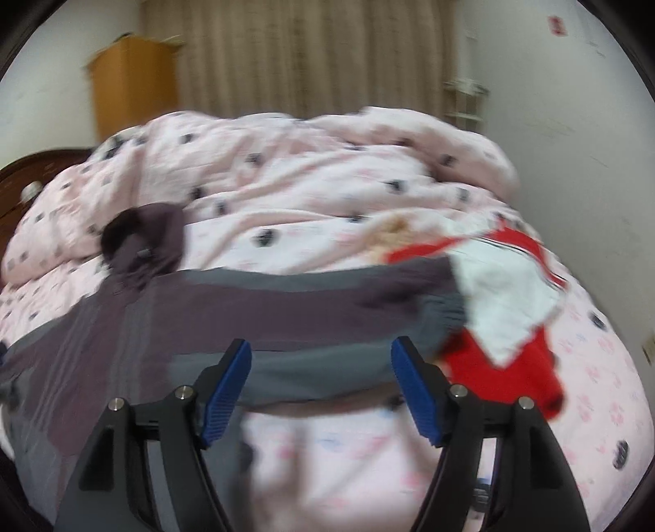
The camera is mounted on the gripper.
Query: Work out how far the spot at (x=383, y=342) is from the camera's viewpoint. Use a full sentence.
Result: Measured from the camera, the spot at (x=383, y=342) is 18.2 centimetres away.
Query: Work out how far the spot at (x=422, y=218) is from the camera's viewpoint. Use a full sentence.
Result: Measured from the camera, the spot at (x=422, y=218) is 35.1 centimetres away.
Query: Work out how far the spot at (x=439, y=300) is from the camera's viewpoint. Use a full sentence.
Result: Measured from the camera, the spot at (x=439, y=300) is 17.6 centimetres away.
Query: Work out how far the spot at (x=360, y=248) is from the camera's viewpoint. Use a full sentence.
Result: Measured from the camera, the spot at (x=360, y=248) is 34.0 centimetres away.
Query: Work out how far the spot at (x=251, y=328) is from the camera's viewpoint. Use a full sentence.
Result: Measured from the camera, the spot at (x=251, y=328) is 24.1 centimetres away.
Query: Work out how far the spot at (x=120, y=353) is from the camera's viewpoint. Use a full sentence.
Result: Measured from the camera, the spot at (x=120, y=353) is 21.3 centimetres away.
